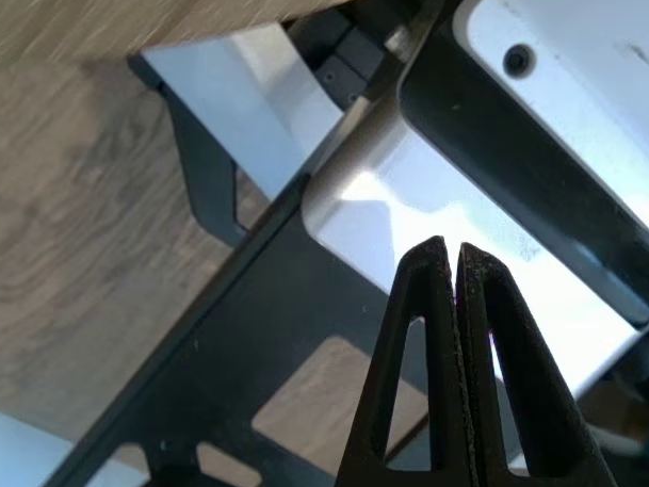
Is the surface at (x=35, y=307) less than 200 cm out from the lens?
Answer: Yes.
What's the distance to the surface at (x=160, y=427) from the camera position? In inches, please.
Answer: ~11.2 in.
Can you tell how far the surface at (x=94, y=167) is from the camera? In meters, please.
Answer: ~0.786 m.
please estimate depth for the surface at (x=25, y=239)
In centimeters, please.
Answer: ~80.7 cm.
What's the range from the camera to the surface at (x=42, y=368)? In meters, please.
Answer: ~0.895 m.
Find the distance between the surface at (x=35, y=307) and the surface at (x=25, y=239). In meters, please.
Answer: ~0.093 m.
